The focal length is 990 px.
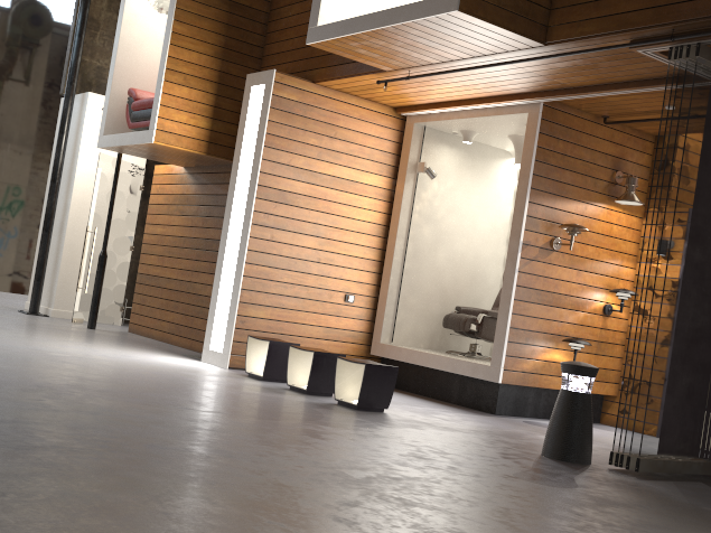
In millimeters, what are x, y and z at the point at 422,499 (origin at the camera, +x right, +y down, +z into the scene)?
(314, 1094, 4664)

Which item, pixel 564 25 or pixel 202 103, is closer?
pixel 564 25

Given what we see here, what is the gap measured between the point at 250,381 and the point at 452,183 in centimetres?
367

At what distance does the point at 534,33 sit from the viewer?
7681 mm

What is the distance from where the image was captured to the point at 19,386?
20.6ft

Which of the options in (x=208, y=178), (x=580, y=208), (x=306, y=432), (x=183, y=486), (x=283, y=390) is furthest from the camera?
(x=208, y=178)

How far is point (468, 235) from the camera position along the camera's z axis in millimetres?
11538

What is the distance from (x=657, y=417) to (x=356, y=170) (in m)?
4.87

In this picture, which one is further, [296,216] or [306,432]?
[296,216]

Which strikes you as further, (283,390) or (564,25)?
(283,390)

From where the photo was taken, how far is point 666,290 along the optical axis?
6840mm

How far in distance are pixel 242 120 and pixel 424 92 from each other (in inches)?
77.2

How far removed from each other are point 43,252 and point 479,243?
616cm

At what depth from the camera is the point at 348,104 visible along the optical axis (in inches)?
419

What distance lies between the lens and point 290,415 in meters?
7.01

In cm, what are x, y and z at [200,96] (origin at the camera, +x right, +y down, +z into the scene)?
(-171, -188, 1091)

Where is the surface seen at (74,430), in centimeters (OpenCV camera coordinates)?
(-143, 84, 501)

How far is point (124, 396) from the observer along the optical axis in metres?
6.61

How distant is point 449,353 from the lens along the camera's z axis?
1102 cm

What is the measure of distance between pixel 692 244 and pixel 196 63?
237 inches

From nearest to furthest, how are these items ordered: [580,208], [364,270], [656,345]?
1. [656,345]
2. [580,208]
3. [364,270]

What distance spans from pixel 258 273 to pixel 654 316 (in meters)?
4.44

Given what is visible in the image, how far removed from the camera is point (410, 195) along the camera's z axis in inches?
433
